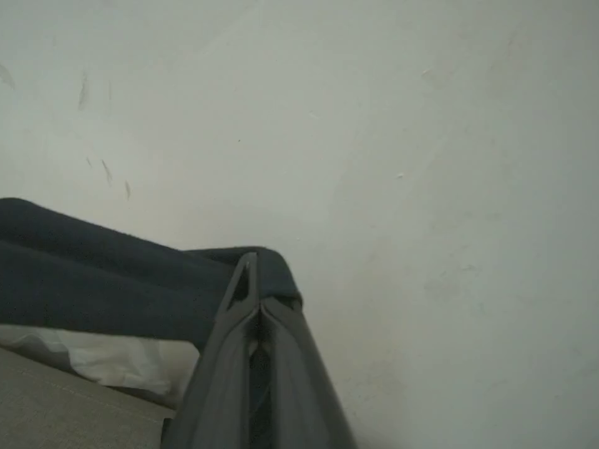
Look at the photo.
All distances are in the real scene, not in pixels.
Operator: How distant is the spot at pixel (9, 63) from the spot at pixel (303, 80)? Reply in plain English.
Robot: The distance from the spot at pixel (303, 80) to the spot at pixel (9, 63) is 7.1 in.
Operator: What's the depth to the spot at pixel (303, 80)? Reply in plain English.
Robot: The z-distance from the camera to the spot at pixel (303, 80) is 6.5 in.
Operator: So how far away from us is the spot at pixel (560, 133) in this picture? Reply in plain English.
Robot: The image puts the spot at pixel (560, 133) at a depth of 6.8 in.
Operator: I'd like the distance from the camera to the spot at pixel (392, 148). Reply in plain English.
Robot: From the viewpoint of this photo, the spot at pixel (392, 148) is 7.2 in away.
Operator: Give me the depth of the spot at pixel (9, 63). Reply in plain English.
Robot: From the lens, the spot at pixel (9, 63) is about 6.4 in away.
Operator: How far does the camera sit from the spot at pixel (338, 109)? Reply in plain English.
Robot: From where the picture was taken, the spot at pixel (338, 109) is about 6.8 in away.
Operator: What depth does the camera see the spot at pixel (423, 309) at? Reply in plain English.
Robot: The spot at pixel (423, 309) lies at roughly 10.1 in from the camera.
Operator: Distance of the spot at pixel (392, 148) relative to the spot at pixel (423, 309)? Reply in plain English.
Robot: The distance of the spot at pixel (423, 309) from the spot at pixel (392, 148) is about 5.5 in.
